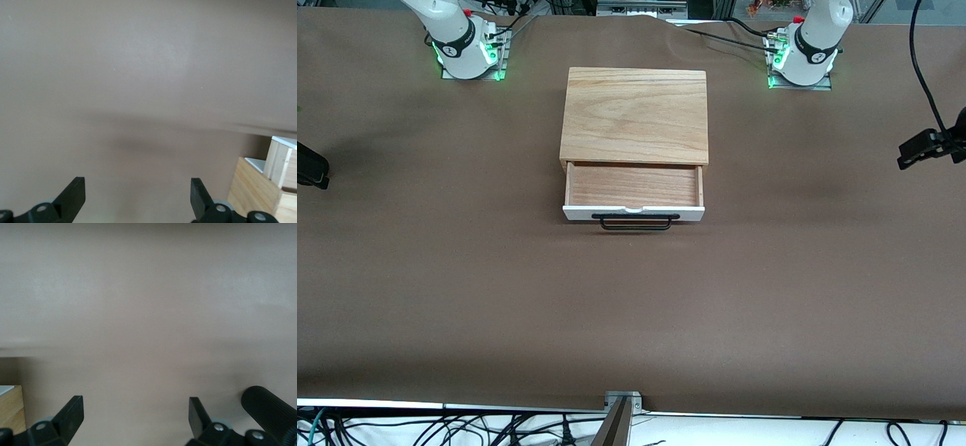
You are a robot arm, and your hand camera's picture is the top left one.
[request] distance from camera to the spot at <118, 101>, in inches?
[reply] 22.5 inches
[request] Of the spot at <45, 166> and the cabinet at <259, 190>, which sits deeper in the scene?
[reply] the spot at <45, 166>
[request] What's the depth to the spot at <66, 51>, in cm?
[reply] 54.3 centimeters
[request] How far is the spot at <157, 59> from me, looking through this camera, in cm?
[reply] 54.8 centimeters
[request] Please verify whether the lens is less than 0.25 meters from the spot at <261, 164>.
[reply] no
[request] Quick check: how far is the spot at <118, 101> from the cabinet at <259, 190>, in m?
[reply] 0.470 meters
